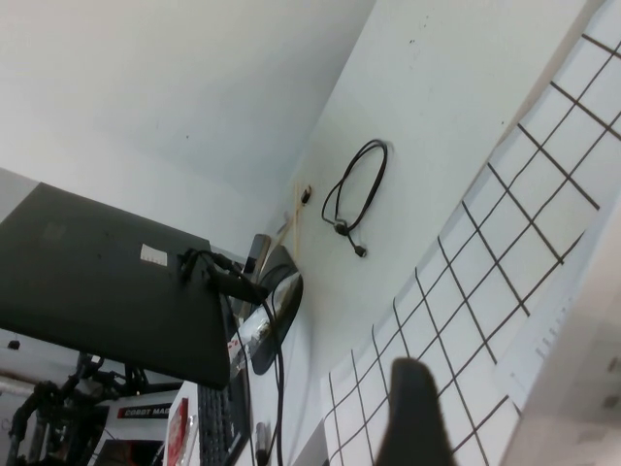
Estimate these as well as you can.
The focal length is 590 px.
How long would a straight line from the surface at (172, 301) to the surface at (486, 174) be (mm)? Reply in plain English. My estimate is 449 millimeters.
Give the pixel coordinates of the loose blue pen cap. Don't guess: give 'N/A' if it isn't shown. N/A
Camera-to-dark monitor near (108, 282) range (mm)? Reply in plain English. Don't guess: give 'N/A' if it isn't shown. 753 millimeters, roughly.
